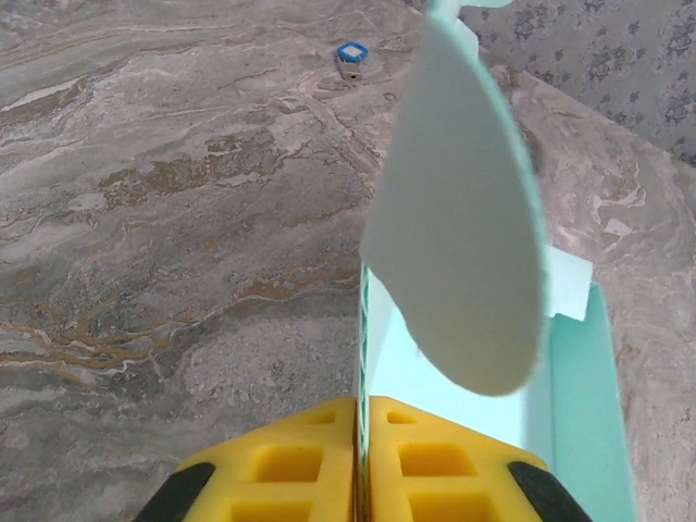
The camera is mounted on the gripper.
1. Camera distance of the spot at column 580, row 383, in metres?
0.214 m
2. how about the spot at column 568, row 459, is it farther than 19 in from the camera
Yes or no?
no
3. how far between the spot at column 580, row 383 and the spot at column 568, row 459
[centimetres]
3.8 cm
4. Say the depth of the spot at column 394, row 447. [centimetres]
6.8 cm
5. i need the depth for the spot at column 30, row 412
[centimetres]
16.0 cm
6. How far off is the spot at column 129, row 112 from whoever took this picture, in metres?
0.273 m
